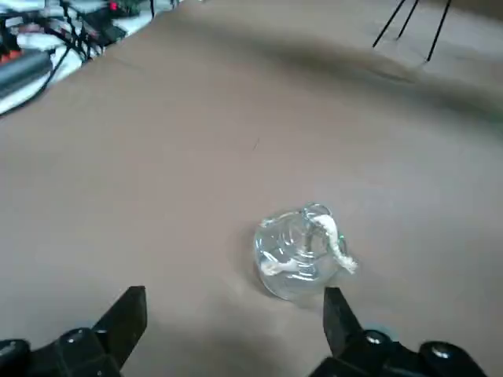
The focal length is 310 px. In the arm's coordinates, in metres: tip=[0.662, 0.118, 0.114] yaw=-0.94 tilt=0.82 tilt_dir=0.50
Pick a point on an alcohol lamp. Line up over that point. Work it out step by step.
Alcohol lamp: at (301, 253)
Going straight down, the gripper lands at: (225, 342)
Error right in the image ~ 0.055 m
Error up in the image ~ 0.058 m
Image right, in the arm's axes = (cos(yaw), sin(yaw)) = (cos(-0.94), sin(-0.94)) = (0.590, -0.808)
Image up, in the arm's axes = (-sin(yaw), cos(yaw)) = (0.808, 0.590)
Move = error right * image right + error up * image up = 0.055 * (0.590, -0.808) + 0.058 * (0.808, 0.590) = (0.079, -0.010) m
Goal = tip + move = (0.662, 0.118) + (0.079, -0.010) = (0.741, 0.108) m
Length of the move = sqrt(0.079**2 + (-0.010)**2) = 0.080 m
Lined up to begin with (within 0.02 m)? 0.080 >= 0.02, so no
